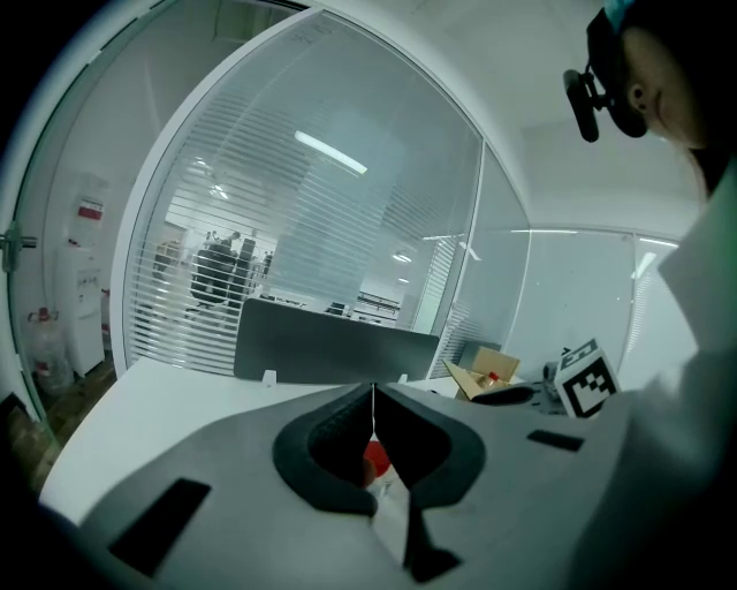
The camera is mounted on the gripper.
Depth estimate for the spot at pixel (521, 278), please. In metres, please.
1.50

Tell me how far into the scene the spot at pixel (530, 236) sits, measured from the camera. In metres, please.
1.54

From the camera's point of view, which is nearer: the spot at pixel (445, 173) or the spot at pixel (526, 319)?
spot at pixel (445, 173)

